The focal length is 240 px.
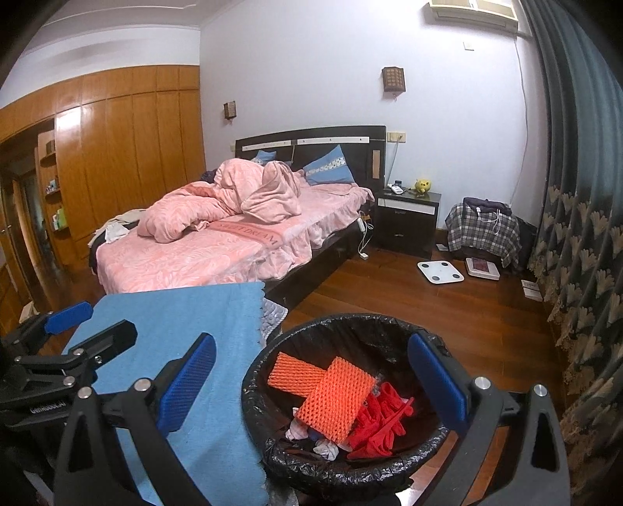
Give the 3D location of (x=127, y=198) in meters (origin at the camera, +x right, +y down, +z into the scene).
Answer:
(-2.473, -0.907, 2.421)

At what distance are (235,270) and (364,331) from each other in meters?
0.64

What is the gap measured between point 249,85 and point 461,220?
2.84m

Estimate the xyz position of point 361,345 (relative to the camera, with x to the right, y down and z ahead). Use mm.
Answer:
(102, 166, 472)

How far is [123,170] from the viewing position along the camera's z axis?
2235 millimetres

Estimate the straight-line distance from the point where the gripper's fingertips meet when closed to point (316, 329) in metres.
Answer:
0.35

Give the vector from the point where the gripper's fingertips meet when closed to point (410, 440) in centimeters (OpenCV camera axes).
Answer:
(14.9, 23.0, 14.1)

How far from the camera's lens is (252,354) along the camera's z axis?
435mm

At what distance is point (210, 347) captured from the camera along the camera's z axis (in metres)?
0.11

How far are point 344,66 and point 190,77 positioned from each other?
2.55 m

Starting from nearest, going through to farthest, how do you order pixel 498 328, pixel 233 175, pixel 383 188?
pixel 498 328 < pixel 233 175 < pixel 383 188

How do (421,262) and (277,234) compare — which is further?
(421,262)

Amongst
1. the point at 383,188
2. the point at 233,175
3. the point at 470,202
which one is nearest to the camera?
the point at 233,175

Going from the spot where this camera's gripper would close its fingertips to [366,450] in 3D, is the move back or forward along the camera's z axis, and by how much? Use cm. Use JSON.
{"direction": "forward", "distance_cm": 15.5}

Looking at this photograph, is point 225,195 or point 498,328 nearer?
point 498,328

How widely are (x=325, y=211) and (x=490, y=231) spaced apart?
129.1 centimetres

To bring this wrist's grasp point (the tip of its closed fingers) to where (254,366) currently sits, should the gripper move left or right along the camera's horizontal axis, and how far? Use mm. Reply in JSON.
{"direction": "left", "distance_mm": 99}

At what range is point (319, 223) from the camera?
140.2cm

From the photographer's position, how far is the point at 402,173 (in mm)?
1922

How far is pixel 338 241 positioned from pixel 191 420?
1.42 metres

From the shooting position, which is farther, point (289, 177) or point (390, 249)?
point (390, 249)

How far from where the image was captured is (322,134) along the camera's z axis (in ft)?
6.97

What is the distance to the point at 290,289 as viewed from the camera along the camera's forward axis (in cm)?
124.6

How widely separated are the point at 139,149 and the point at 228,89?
4.844 feet

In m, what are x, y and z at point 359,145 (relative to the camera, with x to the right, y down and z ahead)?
(0.435, -1.099, 1.962)

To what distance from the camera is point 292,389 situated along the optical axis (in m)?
0.39

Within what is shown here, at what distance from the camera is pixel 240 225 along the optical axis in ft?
4.08
